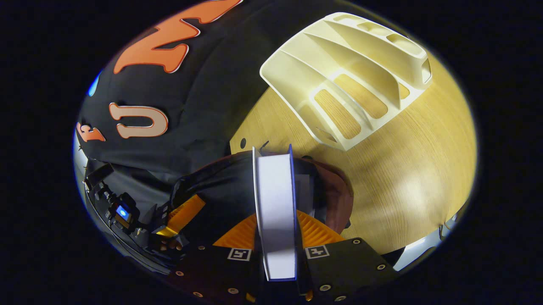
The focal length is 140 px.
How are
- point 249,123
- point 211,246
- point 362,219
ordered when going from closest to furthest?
point 211,246 < point 362,219 < point 249,123

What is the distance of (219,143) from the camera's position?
0.73 metres

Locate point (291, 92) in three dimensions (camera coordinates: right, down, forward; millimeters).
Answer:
(45, -168, 283)

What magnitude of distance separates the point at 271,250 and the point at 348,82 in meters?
0.40

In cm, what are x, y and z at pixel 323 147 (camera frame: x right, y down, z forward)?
(12.3, -2.6, 31.6)

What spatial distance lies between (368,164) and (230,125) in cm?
58.5

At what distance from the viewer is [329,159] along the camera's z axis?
0.30 m

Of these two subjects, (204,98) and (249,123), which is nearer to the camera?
(204,98)

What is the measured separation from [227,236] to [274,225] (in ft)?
0.14

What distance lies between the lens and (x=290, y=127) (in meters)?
0.41

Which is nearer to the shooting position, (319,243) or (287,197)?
(319,243)

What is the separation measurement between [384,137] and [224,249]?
0.31m

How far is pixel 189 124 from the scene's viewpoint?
1.620 feet

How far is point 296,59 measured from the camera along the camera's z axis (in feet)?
0.73

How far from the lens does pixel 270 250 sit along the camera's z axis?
0.335 feet

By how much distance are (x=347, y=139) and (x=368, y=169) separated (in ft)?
0.29

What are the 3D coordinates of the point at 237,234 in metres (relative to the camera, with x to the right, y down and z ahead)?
(-0.028, 0.072, 0.091)

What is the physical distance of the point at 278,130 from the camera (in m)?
0.45

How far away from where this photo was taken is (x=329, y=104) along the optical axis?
30.0 cm

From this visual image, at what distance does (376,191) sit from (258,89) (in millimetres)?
528

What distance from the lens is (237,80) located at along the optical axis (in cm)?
38.8

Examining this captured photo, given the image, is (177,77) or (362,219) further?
(177,77)

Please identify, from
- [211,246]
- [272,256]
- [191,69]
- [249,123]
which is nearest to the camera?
[211,246]
